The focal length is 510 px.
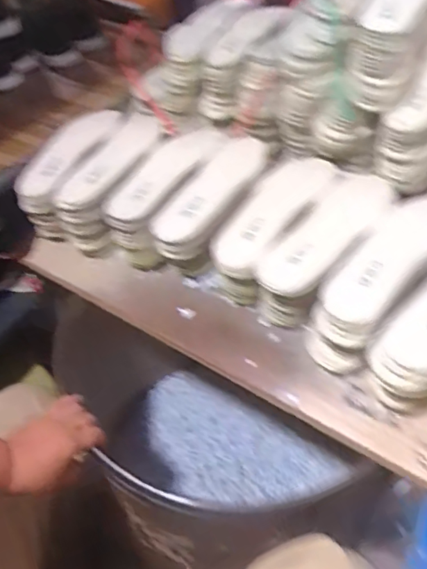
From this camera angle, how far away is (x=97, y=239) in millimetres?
786

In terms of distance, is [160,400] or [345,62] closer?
[345,62]

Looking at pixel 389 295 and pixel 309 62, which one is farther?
pixel 309 62

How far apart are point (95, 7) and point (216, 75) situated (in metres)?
0.53

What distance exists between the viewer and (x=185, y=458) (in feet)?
3.21

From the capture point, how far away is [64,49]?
3.573ft

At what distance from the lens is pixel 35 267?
84.3 centimetres

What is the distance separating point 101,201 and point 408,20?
465mm

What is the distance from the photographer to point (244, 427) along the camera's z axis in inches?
43.24

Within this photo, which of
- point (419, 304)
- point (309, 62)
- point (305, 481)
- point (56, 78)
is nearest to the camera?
point (419, 304)

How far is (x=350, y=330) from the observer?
0.58 m

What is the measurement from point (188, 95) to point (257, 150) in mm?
202

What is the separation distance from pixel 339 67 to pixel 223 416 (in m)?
0.75

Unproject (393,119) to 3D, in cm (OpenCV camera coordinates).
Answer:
(24.8, -22.7, 71.2)

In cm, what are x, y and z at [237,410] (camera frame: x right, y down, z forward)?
(5.3, 28.5, 115.4)

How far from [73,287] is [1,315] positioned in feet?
0.91

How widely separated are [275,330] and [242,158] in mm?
261

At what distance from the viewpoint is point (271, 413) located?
1.15 meters

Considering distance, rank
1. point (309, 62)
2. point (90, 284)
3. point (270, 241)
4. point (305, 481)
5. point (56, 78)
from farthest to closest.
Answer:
point (56, 78), point (305, 481), point (90, 284), point (309, 62), point (270, 241)

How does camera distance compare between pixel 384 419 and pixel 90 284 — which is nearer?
pixel 384 419

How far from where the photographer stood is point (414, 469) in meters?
0.57

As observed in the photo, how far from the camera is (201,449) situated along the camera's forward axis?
3.345ft

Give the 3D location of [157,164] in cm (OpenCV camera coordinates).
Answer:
(-8.4, -18.1, 76.9)
